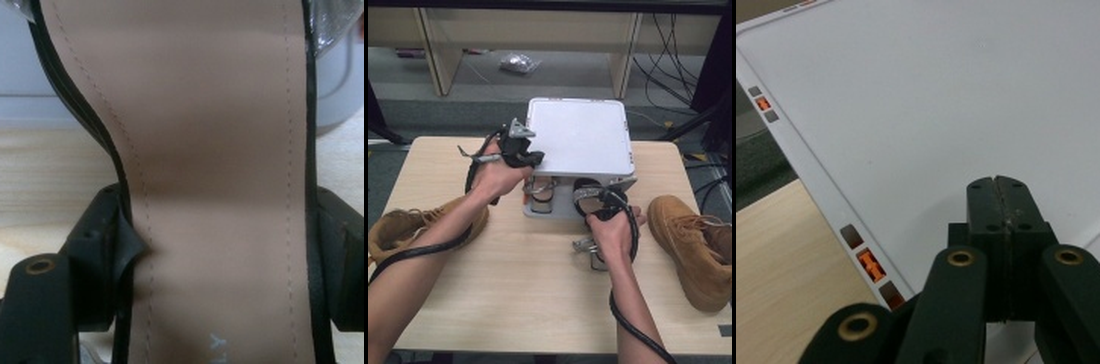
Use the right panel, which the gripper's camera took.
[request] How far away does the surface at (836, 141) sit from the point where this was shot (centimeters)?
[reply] 15.1cm.
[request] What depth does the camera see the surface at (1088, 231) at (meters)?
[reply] 0.098m.
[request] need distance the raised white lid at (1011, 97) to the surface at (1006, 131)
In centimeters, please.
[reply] 2.3cm.
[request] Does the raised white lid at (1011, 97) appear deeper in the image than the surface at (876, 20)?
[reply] Nope.
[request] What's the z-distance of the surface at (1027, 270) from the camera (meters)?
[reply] 0.073m.
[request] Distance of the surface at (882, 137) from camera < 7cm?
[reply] Nope.
